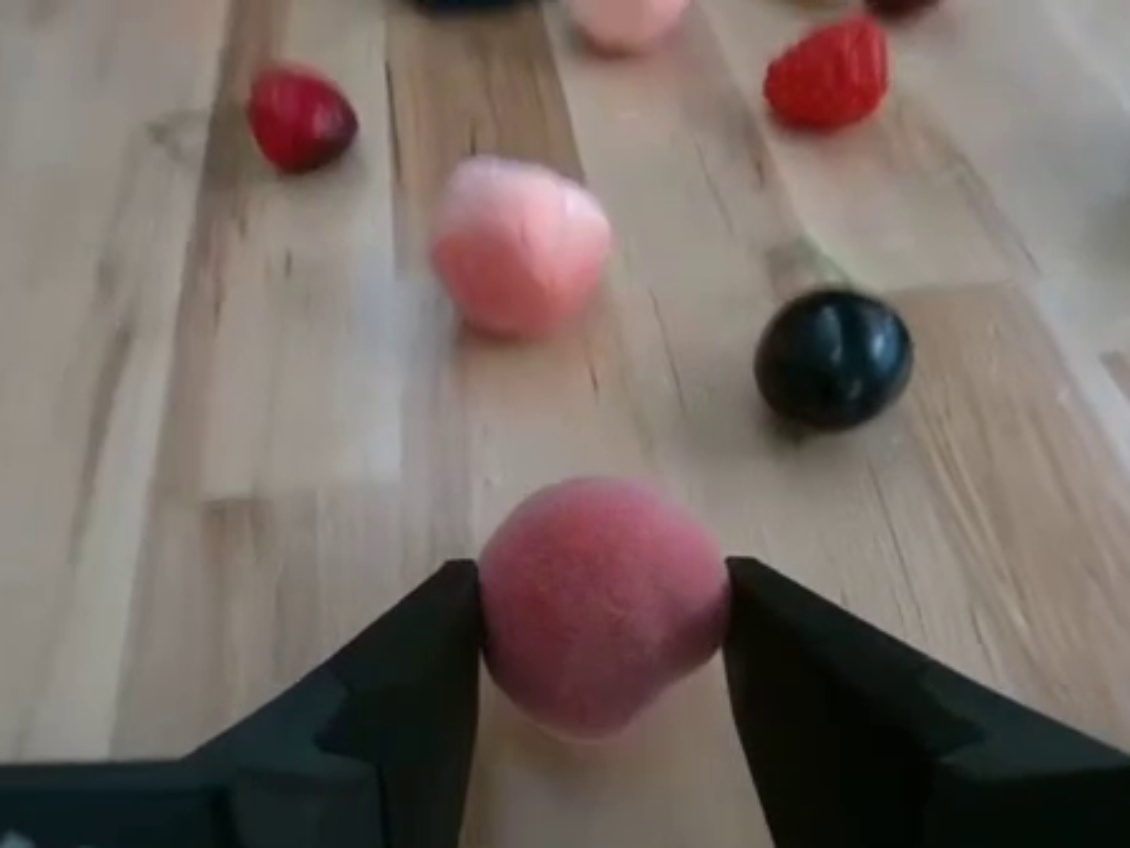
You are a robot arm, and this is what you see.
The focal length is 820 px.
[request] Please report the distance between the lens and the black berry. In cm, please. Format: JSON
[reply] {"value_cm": 13.2}
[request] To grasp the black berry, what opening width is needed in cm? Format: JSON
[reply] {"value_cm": 2.5}
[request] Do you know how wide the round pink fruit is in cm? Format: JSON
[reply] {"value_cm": 3.2}
